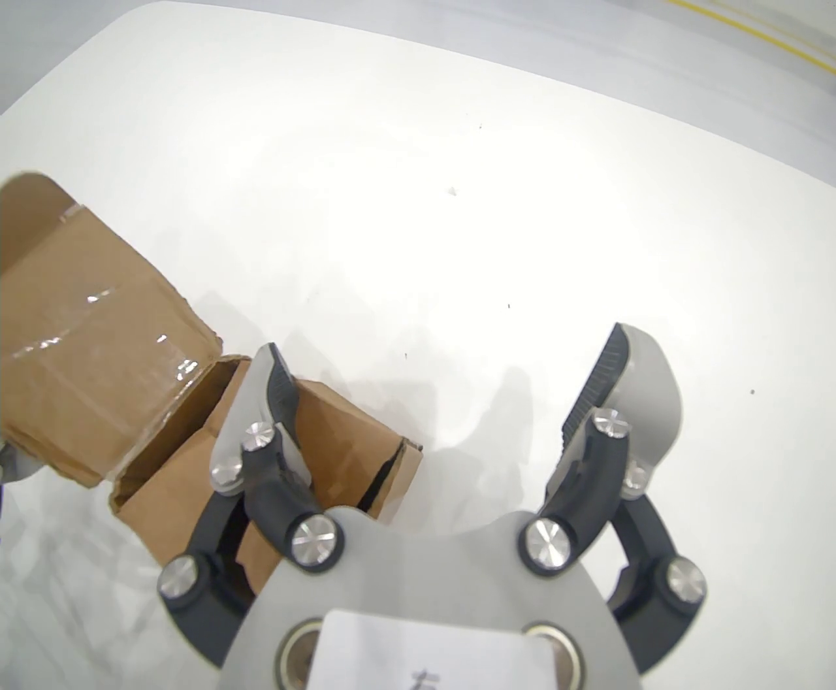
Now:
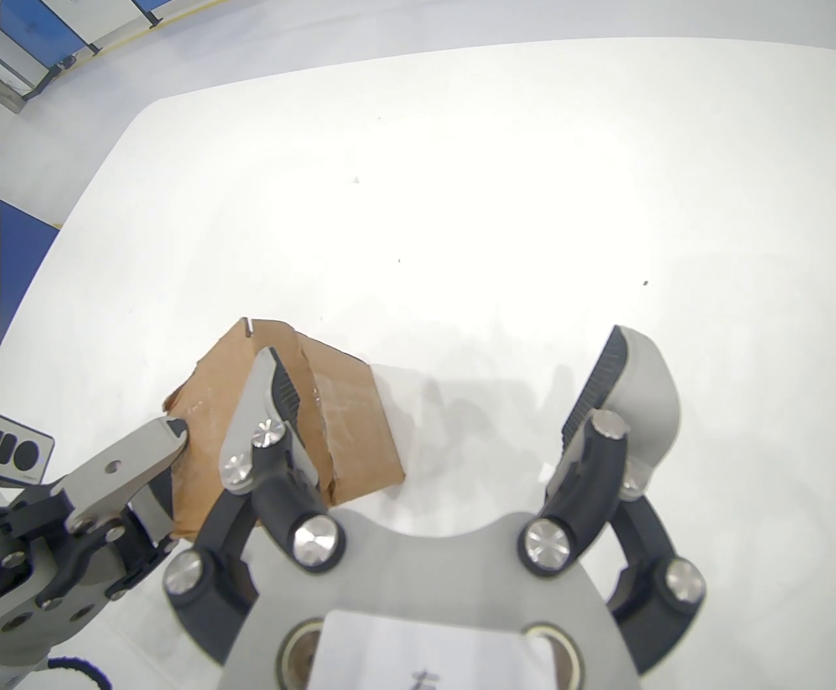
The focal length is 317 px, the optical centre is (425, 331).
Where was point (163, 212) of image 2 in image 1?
[161, 135]
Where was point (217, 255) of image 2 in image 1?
[250, 220]
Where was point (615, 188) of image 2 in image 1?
[738, 283]
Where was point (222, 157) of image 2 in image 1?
[261, 90]
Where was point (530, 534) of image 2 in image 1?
on the gripper
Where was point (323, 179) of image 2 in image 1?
[414, 167]
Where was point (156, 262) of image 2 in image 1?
[143, 202]
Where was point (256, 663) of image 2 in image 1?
on the gripper
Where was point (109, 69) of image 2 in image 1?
out of view
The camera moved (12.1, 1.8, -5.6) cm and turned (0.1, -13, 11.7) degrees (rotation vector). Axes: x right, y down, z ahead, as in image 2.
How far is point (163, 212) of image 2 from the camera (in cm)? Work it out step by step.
Match in image 1: (161, 135)
Lens distortion: too large to triangulate
Depth by eye ≈ 36.3 cm
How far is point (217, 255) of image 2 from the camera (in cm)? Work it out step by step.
Match in image 1: (250, 220)
Lens distortion: too large to triangulate
Depth by eye ≈ 30.8 cm
